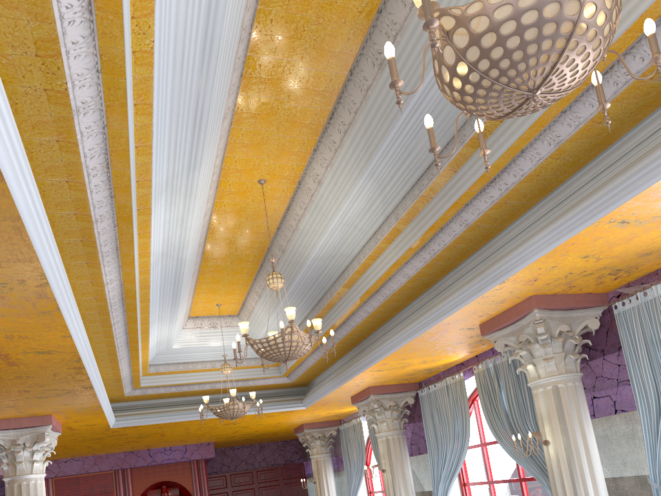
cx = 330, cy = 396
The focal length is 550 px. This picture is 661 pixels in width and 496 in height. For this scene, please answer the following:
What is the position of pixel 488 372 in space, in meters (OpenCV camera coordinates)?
(2.43, -0.38, 8.51)

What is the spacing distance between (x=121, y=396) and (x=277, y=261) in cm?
481

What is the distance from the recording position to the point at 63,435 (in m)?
10.9

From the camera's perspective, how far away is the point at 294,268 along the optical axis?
7648 millimetres

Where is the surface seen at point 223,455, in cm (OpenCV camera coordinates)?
(-355, 196, 1837)

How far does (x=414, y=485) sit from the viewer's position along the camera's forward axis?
11.5 metres

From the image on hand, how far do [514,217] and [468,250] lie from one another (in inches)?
29.1

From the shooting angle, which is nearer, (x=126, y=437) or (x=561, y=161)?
(x=561, y=161)

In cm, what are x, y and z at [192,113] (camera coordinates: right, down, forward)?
(-106, -216, 422)

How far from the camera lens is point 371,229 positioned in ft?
20.7

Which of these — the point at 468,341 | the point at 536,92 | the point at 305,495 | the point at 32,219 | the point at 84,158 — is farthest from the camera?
the point at 305,495

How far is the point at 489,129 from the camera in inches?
172

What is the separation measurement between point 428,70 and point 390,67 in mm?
2431

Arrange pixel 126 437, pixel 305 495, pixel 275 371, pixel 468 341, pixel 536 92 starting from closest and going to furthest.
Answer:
pixel 536 92
pixel 468 341
pixel 275 371
pixel 126 437
pixel 305 495

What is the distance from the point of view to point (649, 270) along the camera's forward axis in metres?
5.80

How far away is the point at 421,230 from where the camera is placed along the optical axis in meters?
5.64

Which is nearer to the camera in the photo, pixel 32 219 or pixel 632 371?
pixel 32 219

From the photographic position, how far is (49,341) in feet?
17.1

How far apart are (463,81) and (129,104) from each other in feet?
7.52

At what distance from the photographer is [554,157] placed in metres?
4.36

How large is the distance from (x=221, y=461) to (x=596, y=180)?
15.5m

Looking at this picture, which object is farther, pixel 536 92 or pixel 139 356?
pixel 139 356

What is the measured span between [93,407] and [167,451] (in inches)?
286
